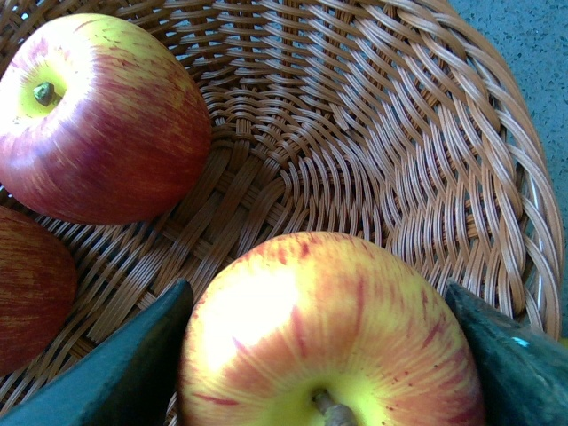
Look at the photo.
<question>what's the in-plane offset to the wicker basket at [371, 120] from the tool tip's line
Give it in m.</question>
<answer>0.031 metres to the right, 0.028 metres up</answer>
<question>What distance is the red apple at [38, 272] from the robot's fingertips (m)?</question>
<answer>0.103 metres</answer>
<question>How far into the scene is the wicker basket, counting from the camera (m)?</question>
<answer>0.160 metres</answer>
